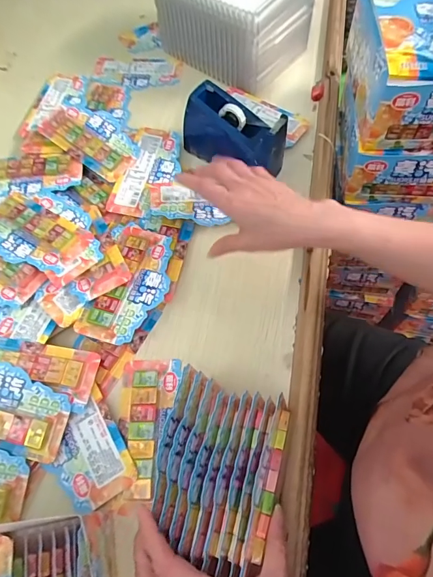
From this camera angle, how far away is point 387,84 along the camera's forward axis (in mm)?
399

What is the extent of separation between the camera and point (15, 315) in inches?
17.15

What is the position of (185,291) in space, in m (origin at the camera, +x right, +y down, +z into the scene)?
(-0.036, 0.003, 0.457)

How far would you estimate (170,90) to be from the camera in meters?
0.636

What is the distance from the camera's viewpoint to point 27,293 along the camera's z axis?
439 millimetres

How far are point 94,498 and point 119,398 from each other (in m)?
0.093

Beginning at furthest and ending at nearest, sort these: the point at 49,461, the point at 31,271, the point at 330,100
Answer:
1. the point at 330,100
2. the point at 31,271
3. the point at 49,461

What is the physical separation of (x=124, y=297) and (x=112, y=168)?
195mm

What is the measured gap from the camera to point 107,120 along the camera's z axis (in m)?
0.549

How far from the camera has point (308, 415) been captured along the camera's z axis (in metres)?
0.381

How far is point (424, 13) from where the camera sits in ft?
1.419

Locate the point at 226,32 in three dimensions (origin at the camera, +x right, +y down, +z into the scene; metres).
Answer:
(0.014, -0.361, 0.553)

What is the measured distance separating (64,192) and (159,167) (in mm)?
132

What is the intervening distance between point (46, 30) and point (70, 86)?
0.534 feet

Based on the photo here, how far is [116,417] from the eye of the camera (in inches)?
15.74

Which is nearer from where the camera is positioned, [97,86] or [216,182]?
[216,182]

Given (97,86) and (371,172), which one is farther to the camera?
(97,86)

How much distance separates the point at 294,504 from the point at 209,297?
225 mm

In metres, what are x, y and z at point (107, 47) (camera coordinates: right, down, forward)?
(-0.190, -0.419, 0.682)

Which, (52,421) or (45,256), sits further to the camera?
(45,256)

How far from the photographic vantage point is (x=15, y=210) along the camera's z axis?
18.85 inches

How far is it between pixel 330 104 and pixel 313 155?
94 millimetres

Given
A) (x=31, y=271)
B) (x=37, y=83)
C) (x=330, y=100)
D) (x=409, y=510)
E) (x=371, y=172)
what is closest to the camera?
(x=409, y=510)
